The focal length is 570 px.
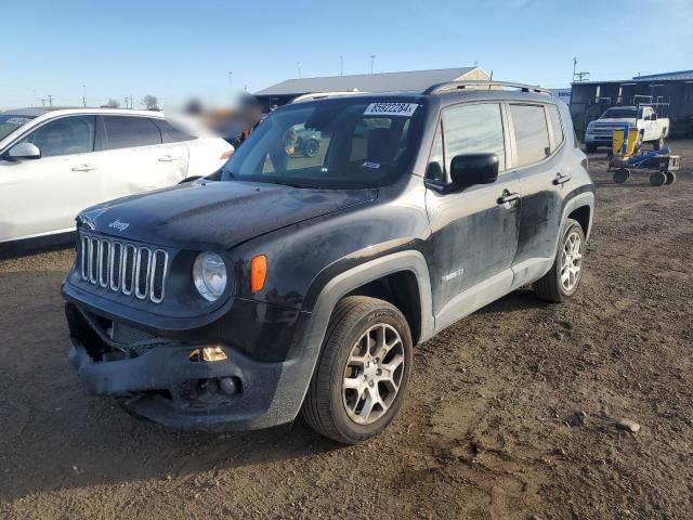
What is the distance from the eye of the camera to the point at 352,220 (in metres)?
3.00

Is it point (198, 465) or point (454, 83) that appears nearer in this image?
point (198, 465)

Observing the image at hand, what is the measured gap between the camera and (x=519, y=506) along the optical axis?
2.68 meters

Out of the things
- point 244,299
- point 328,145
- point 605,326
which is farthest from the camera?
point 605,326

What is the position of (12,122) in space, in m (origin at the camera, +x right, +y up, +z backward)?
(-3.96, 1.62, -6.78)

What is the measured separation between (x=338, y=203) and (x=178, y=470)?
166 centimetres

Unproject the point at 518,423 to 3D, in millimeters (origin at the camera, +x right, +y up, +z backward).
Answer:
(1019, -968, -3395)

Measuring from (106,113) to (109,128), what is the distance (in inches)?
7.5

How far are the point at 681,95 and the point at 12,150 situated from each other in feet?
142

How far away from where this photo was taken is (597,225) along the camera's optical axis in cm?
920

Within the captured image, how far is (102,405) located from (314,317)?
69.9 inches

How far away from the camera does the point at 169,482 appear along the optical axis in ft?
9.52

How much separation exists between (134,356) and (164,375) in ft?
0.87

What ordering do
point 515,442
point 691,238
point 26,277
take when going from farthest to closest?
point 691,238
point 26,277
point 515,442

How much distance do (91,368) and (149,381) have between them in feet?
1.48

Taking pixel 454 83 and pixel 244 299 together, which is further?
pixel 454 83

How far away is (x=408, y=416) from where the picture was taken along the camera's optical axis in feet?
11.5

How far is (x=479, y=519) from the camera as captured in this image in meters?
2.61

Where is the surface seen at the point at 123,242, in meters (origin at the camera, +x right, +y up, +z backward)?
(-1.15, 0.09, -2.96)

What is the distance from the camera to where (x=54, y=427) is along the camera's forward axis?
11.1 feet

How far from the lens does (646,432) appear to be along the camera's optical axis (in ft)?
10.7

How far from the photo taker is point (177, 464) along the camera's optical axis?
3055 mm

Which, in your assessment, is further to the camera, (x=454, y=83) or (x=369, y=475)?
(x=454, y=83)
